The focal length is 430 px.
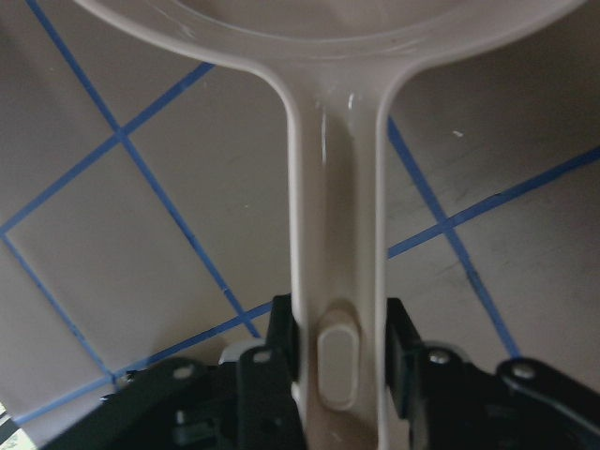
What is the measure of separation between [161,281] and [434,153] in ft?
1.054

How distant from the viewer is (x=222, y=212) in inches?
17.30

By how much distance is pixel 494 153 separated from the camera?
358mm

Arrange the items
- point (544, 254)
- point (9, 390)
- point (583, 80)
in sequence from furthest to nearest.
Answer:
point (9, 390), point (544, 254), point (583, 80)

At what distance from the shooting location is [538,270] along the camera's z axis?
1.241ft

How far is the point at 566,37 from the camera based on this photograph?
318 mm

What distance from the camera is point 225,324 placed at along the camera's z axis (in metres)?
0.480

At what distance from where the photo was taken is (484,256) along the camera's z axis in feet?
1.269

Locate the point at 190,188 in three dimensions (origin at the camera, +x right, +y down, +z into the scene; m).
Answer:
(-0.115, -0.036, 0.441)

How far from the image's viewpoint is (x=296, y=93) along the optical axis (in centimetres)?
13.8

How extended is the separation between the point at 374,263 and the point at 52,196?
0.469 meters

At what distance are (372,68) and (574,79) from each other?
26.6cm

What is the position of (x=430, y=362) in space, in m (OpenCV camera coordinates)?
(0.031, 0.034, 0.107)

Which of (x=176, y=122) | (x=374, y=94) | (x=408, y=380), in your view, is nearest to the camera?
(x=408, y=380)

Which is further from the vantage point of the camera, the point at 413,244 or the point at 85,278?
the point at 85,278

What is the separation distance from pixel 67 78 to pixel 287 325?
0.425 metres

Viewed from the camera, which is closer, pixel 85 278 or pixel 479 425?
pixel 479 425

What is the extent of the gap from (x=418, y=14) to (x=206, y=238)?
32.5 cm

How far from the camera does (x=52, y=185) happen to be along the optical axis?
1.597 ft

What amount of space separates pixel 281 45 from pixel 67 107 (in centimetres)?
38.0

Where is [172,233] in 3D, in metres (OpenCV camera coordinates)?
(-0.142, 0.011, 0.465)

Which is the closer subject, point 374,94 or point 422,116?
point 374,94

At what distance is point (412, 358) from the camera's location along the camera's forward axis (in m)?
0.115
